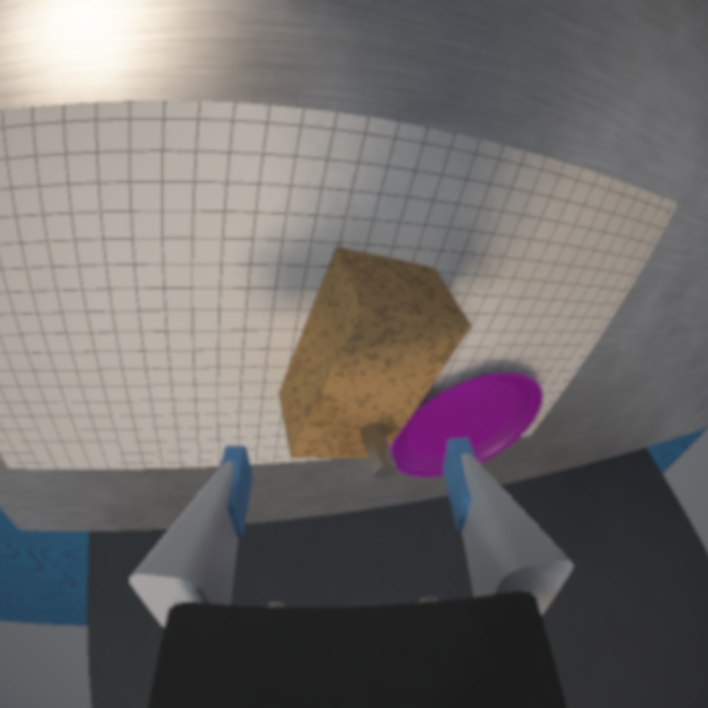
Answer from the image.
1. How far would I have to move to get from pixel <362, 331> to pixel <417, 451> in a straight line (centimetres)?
21
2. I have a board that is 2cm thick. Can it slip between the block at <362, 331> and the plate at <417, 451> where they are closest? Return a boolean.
true
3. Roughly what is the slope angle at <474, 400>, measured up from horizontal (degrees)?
0
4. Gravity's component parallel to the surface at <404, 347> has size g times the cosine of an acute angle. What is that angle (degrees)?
90
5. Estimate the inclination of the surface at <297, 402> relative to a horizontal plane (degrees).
90
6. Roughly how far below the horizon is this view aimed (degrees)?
43
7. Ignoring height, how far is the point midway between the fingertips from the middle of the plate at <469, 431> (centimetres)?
21
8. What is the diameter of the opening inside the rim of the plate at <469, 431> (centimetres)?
13
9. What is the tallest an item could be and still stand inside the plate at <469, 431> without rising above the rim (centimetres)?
1
